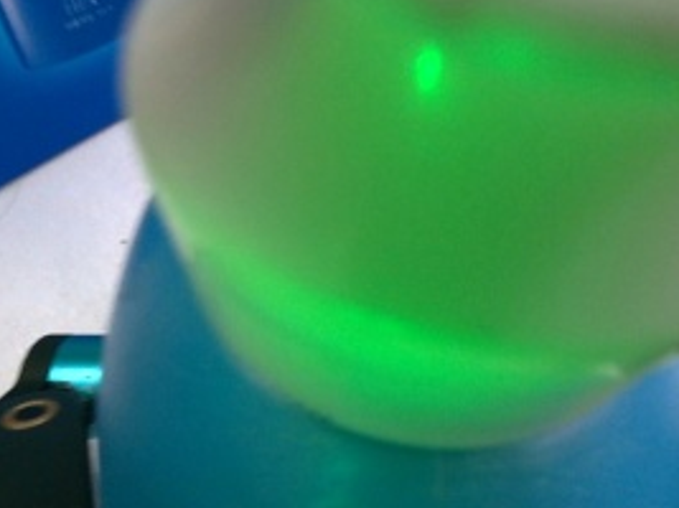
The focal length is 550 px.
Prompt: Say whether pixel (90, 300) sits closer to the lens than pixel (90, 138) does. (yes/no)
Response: yes

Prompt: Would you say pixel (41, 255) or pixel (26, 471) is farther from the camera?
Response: pixel (41, 255)

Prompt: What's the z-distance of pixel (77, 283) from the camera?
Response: 8.9 in

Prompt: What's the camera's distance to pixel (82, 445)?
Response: 2.5 in

